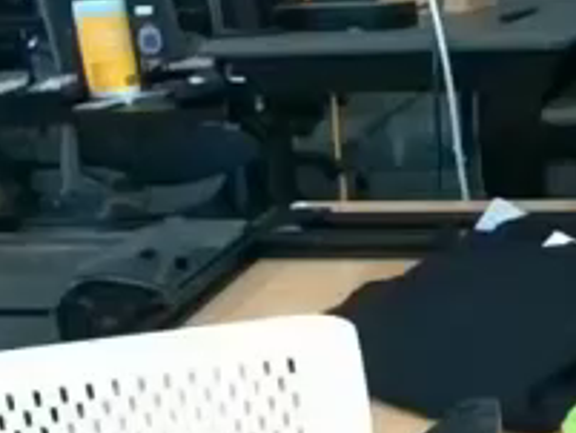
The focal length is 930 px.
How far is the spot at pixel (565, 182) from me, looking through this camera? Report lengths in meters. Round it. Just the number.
1.0
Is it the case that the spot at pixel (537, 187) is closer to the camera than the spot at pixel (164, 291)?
No.
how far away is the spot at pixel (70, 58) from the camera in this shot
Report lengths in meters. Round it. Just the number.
2.4
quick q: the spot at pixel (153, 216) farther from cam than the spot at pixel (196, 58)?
Yes.
